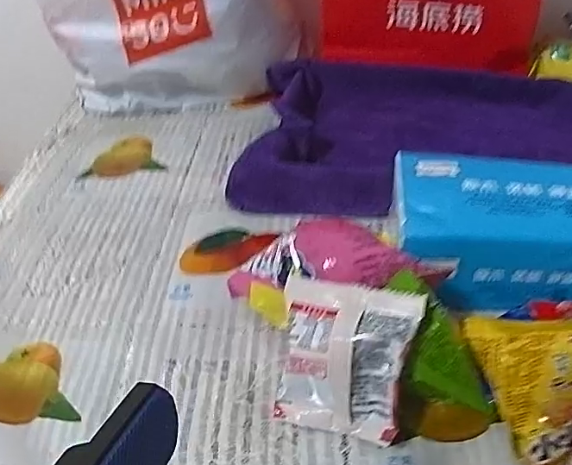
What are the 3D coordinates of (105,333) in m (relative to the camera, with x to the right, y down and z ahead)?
(-0.112, 0.060, 0.308)

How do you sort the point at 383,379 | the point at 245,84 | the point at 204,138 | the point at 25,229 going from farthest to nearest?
the point at 245,84 > the point at 204,138 > the point at 25,229 > the point at 383,379

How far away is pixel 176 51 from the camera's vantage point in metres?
0.478

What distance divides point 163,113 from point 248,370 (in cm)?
32.4

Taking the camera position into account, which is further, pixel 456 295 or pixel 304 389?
pixel 456 295

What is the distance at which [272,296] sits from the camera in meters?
0.267

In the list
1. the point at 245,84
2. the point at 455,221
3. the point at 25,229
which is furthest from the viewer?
the point at 245,84

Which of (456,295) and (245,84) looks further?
(245,84)

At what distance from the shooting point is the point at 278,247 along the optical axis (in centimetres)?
28.7

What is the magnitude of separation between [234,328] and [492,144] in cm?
29.1

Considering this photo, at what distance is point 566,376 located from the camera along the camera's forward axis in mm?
197

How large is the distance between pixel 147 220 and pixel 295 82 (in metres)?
0.197

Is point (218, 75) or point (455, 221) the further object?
point (218, 75)

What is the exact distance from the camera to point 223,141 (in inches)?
18.53

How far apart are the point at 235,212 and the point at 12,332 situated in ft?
0.595

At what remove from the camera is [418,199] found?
0.299 m

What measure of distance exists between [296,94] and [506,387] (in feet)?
1.083

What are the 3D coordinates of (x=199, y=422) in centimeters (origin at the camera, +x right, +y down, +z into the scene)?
(-4.7, 9.5, 25.7)

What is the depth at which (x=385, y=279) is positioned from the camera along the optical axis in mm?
252

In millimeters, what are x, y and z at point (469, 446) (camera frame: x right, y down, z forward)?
(86, 105, 233)

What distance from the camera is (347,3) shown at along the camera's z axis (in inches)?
19.12

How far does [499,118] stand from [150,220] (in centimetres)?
33.9

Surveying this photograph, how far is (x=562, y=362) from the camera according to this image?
0.197 meters
